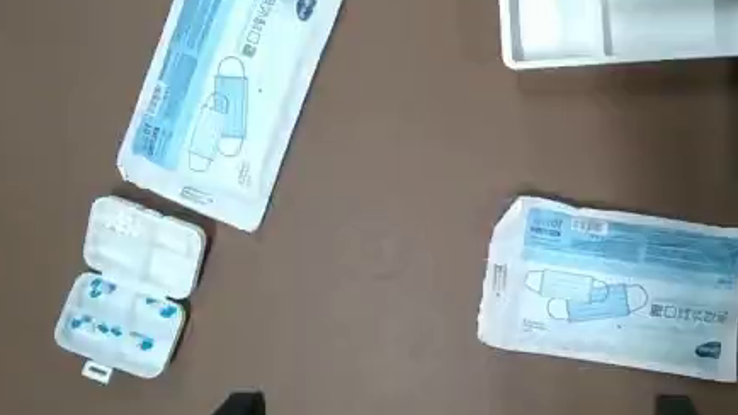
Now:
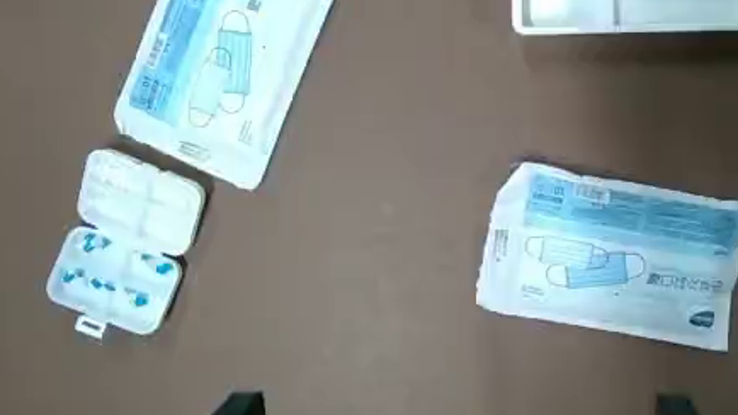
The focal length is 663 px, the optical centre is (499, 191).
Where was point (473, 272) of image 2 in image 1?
[474, 308]
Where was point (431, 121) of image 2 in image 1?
[426, 158]
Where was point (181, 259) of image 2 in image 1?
[184, 302]
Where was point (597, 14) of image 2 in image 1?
[589, 46]
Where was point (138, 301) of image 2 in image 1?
[144, 345]
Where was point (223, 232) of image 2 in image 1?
[225, 274]
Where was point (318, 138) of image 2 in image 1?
[316, 179]
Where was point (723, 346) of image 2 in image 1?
[732, 377]
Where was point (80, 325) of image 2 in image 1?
[87, 370]
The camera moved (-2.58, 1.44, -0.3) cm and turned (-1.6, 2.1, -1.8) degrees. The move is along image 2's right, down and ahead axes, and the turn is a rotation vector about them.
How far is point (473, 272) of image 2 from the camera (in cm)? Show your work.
Match in image 1: (474, 308)
Lens distortion: small
Corrected for the turn = (474, 308) rotated by (1.6, -2.1, 1.8) degrees = (446, 288)
Parallax in x = 446 − 473 = -27 px
Pixels from centre = 446 − 499 = -53 px
Depth = (focal length × move right − pixels from centre × move ahead) / parallax = (663 × (-2.58) − (-53) × (-0.3)) / (-27) = (-1710.54 − 15.9) / (-27) = -1726.44 / (-27) = 63.9 cm
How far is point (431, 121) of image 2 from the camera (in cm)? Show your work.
Match in image 1: (426, 158)
Lens distortion: small
Corrected for the turn = (426, 158) rotated by (1.6, -2.1, 1.8) degrees = (403, 137)
Parallax in x = 403 − 431 = -28 px
Pixels from centre = 403 − 499 = -96 px
Depth = (focal length × move right − pixels from centre × move ahead) / parallax = (663 × (-2.58) − (-96) × (-0.3)) / (-28) = (-1710.54 − 28.8) / (-28) = -1739.34 / (-28) = 62.1 cm
